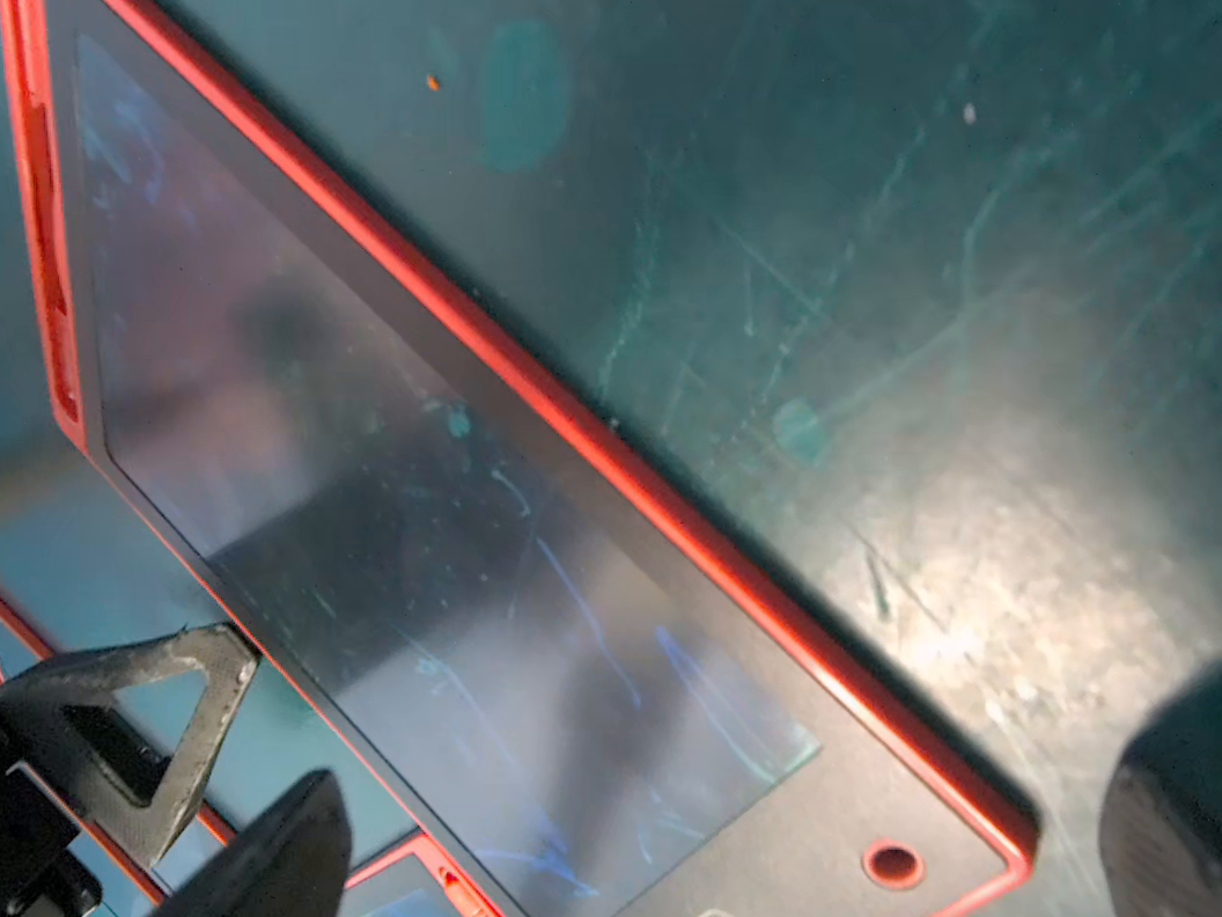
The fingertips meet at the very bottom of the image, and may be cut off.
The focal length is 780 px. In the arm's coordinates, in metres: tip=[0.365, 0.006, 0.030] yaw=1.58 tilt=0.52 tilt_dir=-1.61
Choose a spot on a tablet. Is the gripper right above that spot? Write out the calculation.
Tablet: at (687, 797)
Spot straight below the gripper: (815, 712)
Error right in the picture ≈ -0.023 m
Error up in the picture ≈ -0.035 m
Picture right, in the arm's axes = (cos(yaw), sin(yaw)) = (cos(1.58), sin(1.58)) = (-0.009, 1.000)
Picture up, in the arm's axes = (-sin(yaw), cos(yaw)) = (-1.000, -0.009)
Move = error right · picture right + error up · picture up = -0.023 · (-0.009, 1.000) + (-0.035) · (-1.000, -0.009) = (0.035, -0.023) m
Goal = tip + move = (0.365, 0.006) + (0.035, -0.023) = (0.400, -0.017) m
Length of the move = √(0.035² + (-0.023)²) = 0.042 m
Lined up (within 0.02 m)? 0.042 ≥ 0.02, so no
